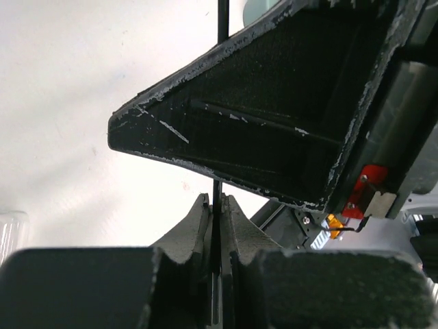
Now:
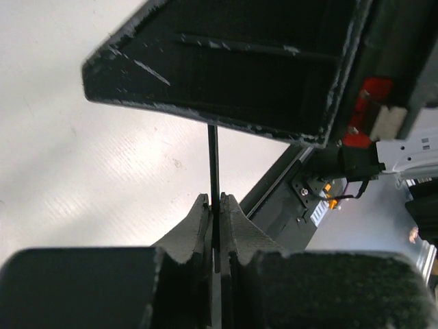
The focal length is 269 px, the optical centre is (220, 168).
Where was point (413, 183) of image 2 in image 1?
[420, 218]
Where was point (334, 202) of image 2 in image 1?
[336, 232]
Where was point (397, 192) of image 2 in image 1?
[402, 226]
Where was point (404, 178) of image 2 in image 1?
[411, 213]
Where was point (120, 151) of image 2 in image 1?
[134, 171]
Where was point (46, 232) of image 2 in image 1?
[60, 241]
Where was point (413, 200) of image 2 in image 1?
[419, 236]
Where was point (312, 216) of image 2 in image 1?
[312, 245]
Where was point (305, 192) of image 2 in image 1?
[307, 221]
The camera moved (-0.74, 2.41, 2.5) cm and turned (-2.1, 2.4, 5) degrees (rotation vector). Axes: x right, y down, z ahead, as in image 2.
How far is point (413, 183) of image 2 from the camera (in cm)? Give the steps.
Match in image 1: (420, 218)
Lens distortion: small
With the camera's turn undone = (420, 218) rotated by (2.1, -2.4, -5) degrees = (405, 190)
Disparity in x = 405 - 413 = -8 px, too small to triangulate
Depth by eye ≈ 82.1 cm
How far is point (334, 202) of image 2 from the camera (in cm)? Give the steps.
Match in image 1: (336, 232)
Lens distortion: small
With the camera's turn undone = (336, 232) rotated by (2.1, -2.4, -5) degrees = (327, 211)
Disparity in y = 211 - 202 = 9 px, too small to triangulate
Depth by eye ≈ 58.2 cm
